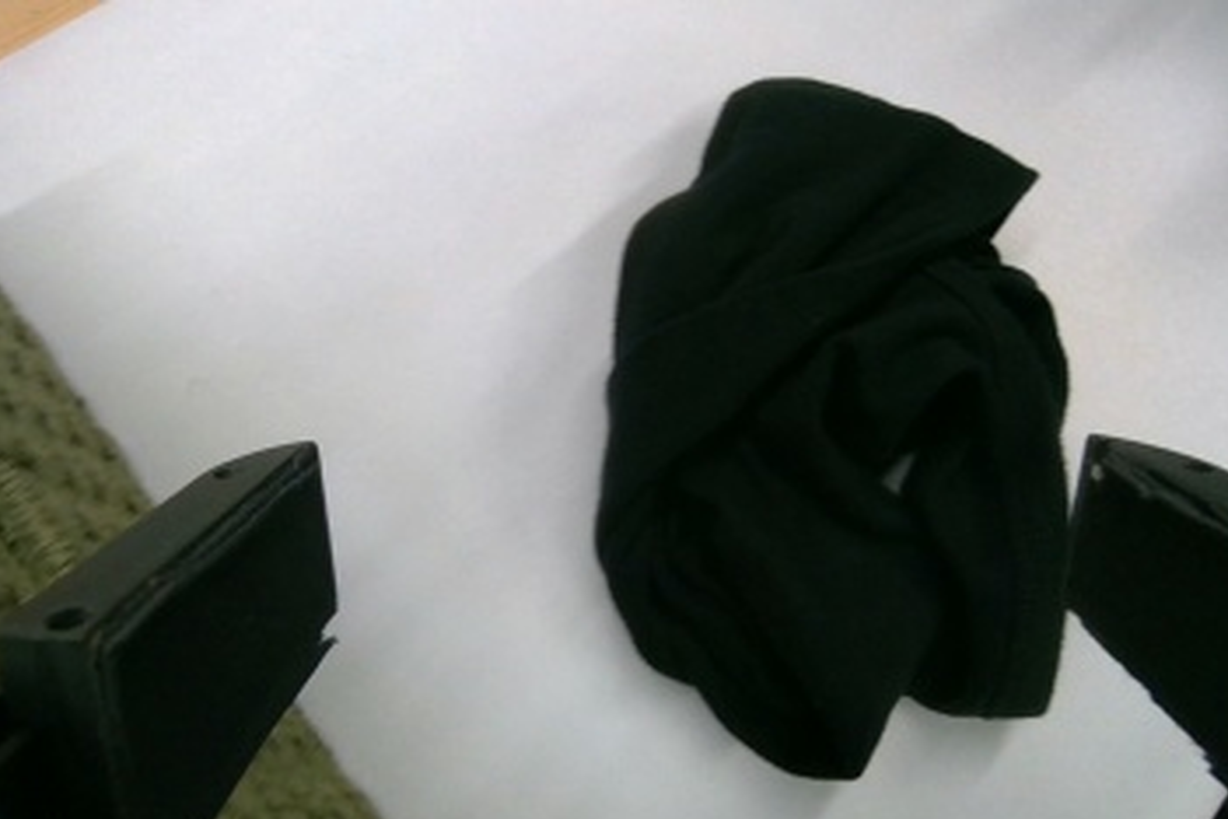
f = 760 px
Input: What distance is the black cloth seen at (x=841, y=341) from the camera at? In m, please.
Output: The distance from the camera to the black cloth seen at (x=841, y=341) is 0.184 m.
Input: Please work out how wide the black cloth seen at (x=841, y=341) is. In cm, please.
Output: To grasp the black cloth seen at (x=841, y=341), the gripper must open about 11.2 cm.
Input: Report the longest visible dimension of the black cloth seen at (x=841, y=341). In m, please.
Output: The estimated length of the black cloth seen at (x=841, y=341) is 0.201 m.
